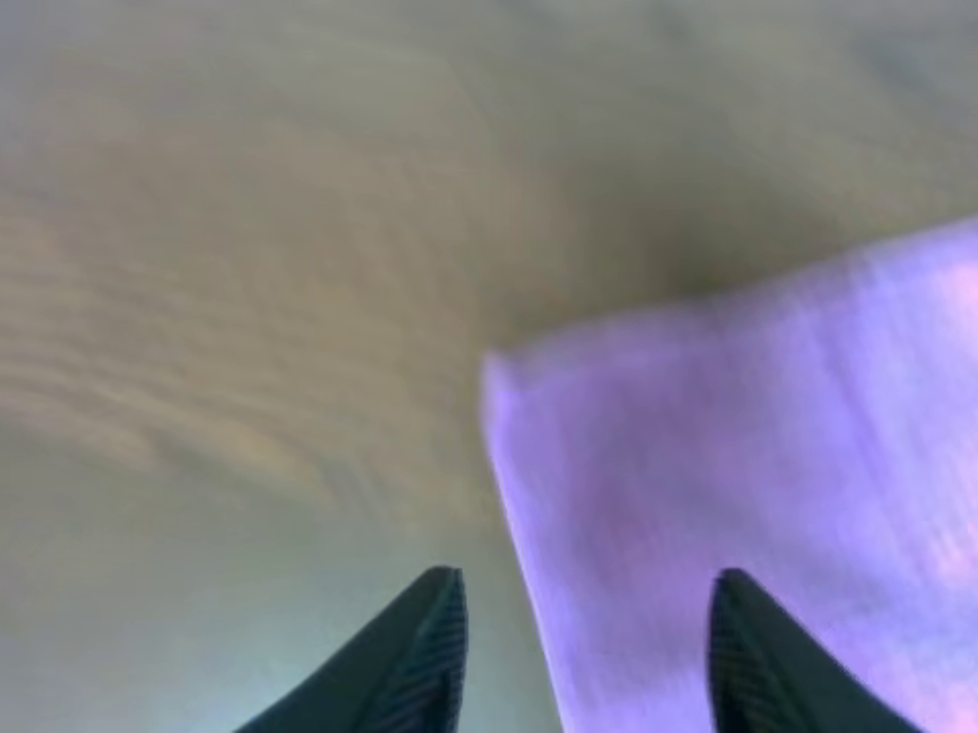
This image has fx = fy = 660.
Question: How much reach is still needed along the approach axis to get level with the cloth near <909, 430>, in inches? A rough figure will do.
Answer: 6

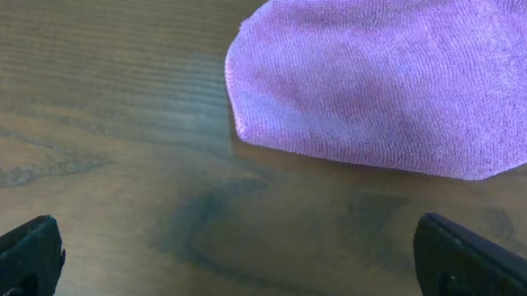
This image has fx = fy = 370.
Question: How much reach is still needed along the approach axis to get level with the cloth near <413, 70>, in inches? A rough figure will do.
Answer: 5

